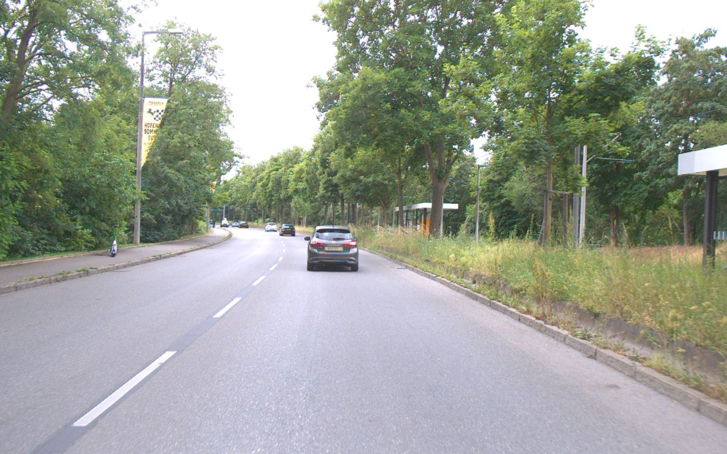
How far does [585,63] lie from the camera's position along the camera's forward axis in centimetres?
1453

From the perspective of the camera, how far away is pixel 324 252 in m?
21.6

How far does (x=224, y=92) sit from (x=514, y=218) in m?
30.6

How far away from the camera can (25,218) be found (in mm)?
23234

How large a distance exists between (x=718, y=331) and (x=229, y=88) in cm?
4396

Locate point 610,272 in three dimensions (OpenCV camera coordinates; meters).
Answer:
(3.39, 0.60, 8.98)

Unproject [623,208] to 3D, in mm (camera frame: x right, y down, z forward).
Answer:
(19280, -1302, 48423)

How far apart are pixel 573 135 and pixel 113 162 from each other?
21.1m

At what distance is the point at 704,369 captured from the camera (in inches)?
248

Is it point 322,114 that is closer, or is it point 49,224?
point 49,224

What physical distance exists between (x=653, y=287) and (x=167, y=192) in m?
36.2

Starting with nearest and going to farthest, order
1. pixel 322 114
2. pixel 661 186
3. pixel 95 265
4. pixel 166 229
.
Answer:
1. pixel 95 265
2. pixel 322 114
3. pixel 661 186
4. pixel 166 229

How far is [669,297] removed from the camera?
25.7 feet

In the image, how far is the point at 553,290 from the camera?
10795 mm

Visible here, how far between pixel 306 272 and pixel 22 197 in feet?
30.1

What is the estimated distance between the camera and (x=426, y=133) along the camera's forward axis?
26224mm

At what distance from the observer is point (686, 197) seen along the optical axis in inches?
1542

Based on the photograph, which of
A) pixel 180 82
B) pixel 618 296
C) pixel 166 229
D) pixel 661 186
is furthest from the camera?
pixel 180 82

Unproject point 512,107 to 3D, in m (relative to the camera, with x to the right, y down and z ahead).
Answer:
(3.32, -2.54, 14.58)

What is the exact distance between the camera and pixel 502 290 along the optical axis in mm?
13824

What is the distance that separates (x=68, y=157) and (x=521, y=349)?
24.9 m

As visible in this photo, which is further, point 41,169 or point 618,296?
point 41,169

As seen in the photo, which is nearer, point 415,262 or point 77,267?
point 77,267
